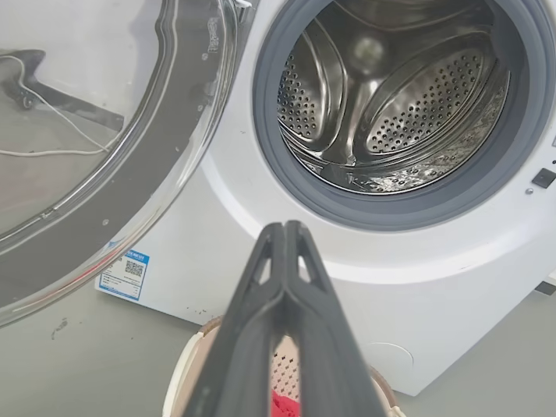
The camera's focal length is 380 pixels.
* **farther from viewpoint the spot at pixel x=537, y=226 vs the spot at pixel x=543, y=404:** The spot at pixel x=543, y=404.
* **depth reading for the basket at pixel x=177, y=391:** 42.5 cm.
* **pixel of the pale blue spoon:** No pale blue spoon in view.
